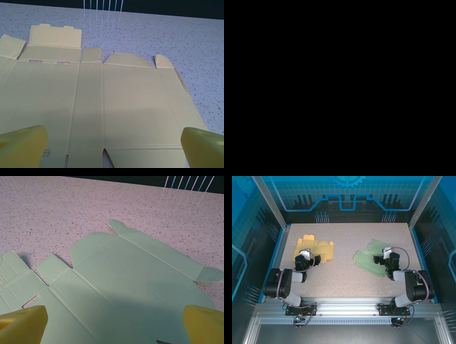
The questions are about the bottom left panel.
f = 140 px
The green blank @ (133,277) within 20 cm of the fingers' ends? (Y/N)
Y
